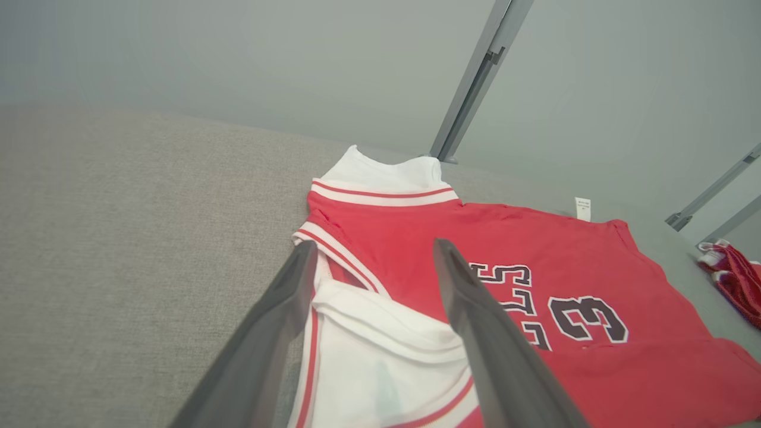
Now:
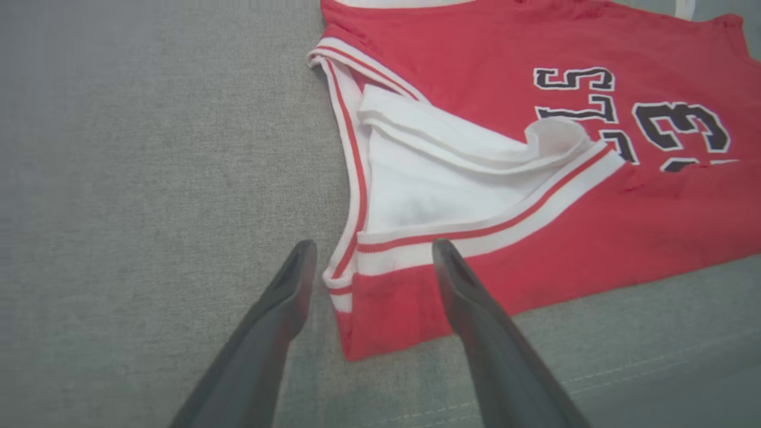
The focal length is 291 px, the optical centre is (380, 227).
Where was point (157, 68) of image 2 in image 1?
[107, 330]
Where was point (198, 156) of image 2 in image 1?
out of view
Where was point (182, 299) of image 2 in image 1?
out of view
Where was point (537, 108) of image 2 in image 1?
hidden
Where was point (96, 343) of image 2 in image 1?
out of view
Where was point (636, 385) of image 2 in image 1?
out of view
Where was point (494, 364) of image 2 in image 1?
on the gripper
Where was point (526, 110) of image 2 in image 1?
hidden
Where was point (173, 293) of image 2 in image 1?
out of view
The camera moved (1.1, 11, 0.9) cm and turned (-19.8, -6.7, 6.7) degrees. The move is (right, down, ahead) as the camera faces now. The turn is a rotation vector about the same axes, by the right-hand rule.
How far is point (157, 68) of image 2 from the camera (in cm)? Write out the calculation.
Match in image 1: (107, 330)
Lens distortion: too large to triangulate
Estimated depth ~ 16.8 cm
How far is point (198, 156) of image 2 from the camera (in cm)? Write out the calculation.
Match in image 1: out of view, so can't triangulate
Estimated depth ~ 14.6 cm
